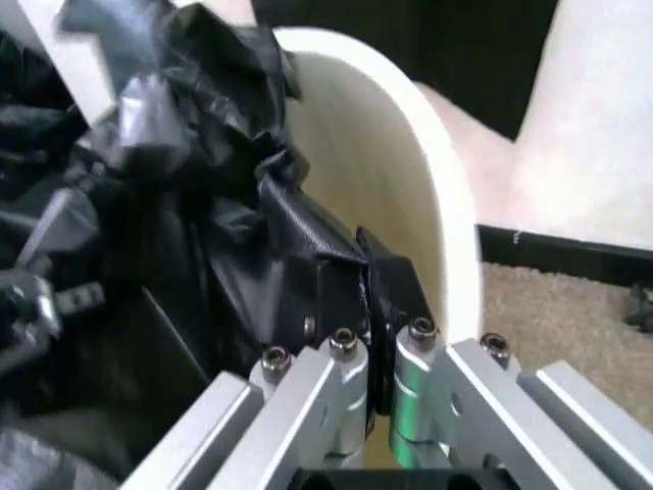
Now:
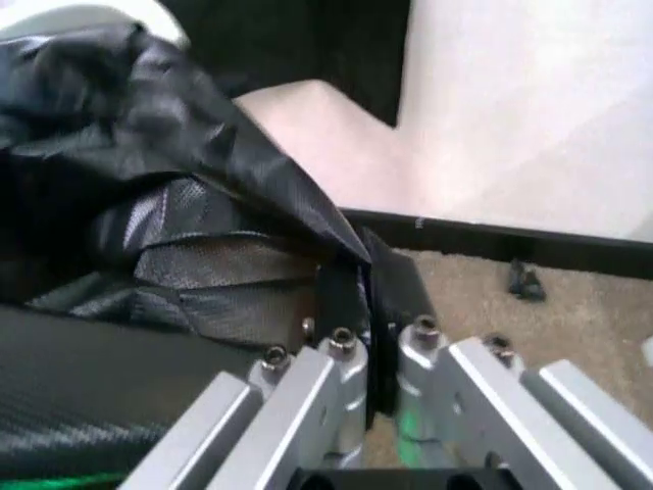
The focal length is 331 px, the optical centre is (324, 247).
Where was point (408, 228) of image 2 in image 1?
[505, 242]
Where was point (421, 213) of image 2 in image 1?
[521, 227]
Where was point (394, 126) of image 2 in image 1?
[514, 137]
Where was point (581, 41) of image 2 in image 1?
out of view
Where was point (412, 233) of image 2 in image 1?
[509, 248]
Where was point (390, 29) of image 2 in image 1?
[526, 29]
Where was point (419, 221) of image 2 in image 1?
[517, 235]
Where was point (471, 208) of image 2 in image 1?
[585, 226]
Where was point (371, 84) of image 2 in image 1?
[490, 90]
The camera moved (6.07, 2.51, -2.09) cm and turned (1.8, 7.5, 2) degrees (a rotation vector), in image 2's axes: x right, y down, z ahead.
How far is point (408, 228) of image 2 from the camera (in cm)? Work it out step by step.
Match in image 1: (505, 242)
Lens distortion: small
Corrected for the turn = (505, 242) rotated by (-1.8, -7.5, -2) degrees = (452, 247)
Disparity in x = 452 - 408 = 44 px
Pixels from centre = 452 - 324 = 128 px
Depth = (focal length · move right - pixels from centre · move ahead) / disparity = (331 · 6.07 - 128 · (-2.09)) / 44 = (2009.17 - (-267.52)) / 44 = 2276.69 / 44 = 51.7 cm
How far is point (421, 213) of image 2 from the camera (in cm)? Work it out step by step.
Match in image 1: (521, 227)
Lens distortion: small, but non-square pixels can throw off triangulation
Depth ≈ 50.4 cm
